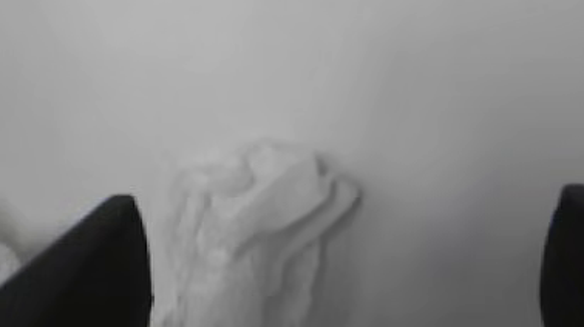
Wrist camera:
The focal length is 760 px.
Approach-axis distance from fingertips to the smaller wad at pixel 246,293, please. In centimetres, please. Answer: 4.8cm more.
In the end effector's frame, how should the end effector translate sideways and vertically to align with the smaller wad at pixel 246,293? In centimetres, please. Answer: Shift 2.4cm to the left and 4.6cm down.
